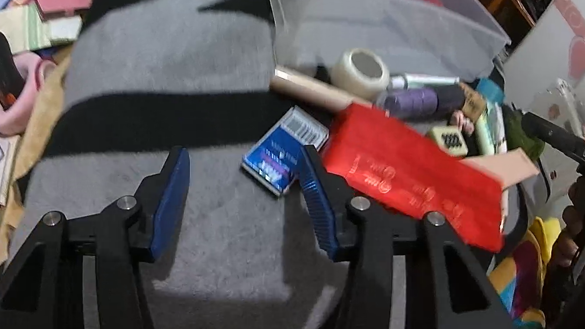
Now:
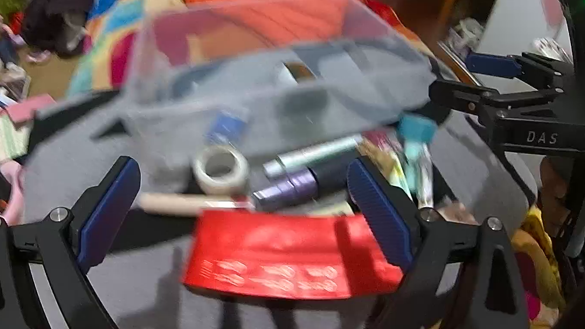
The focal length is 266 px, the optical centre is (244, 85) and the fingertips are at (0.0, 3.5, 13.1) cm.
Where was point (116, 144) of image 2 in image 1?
[230, 19]
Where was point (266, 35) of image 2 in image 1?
out of view
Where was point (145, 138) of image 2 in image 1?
[291, 13]
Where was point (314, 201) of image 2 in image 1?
[425, 123]
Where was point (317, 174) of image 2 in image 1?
[439, 96]
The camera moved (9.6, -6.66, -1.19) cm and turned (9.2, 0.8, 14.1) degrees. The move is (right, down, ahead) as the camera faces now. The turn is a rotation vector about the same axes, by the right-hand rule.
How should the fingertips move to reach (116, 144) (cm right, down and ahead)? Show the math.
Match in image 1: (230, 19)
Lens distortion: too large to triangulate
Depth by eye ≈ 21.7 cm
Right of the camera ≈ -11.7 cm
Down from the camera ≈ 5.4 cm
From the fingertips = (right, down, depth) - fingertips = (-11.7, 5.4, 21.7) - (0.0, 3.5, 13.1) = (-11.7, 1.9, 8.6) cm
If I closed now, would that point be between the fingertips? no
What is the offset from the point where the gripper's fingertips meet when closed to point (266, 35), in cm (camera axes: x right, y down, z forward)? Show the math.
Match in image 1: out of view, so can't triangulate
Depth by eye ≈ 32.7 cm
Right of the camera = (x - centre x) * depth / focal length = (266 - 244) * 32.7 / 266 = 2.7 cm
Down from the camera = (y - centre y) * depth / focal length = (35 - 85) * 32.7 / 266 = -6.1 cm
From the fingertips = (right, down, depth) - fingertips = (2.7, -6.1, 32.7) - (0.0, 3.5, 13.1) = (2.7, -9.6, 19.6) cm
If I closed now, would that point be between the fingertips? no
